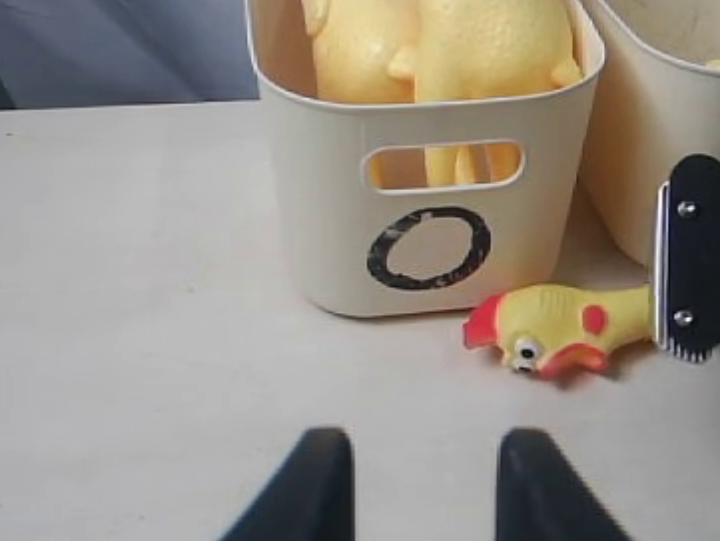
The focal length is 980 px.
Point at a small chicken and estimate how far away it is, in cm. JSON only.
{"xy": [547, 328], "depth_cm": 49.7}
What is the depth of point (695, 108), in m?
0.497
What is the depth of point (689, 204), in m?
0.387
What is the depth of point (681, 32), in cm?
73.5
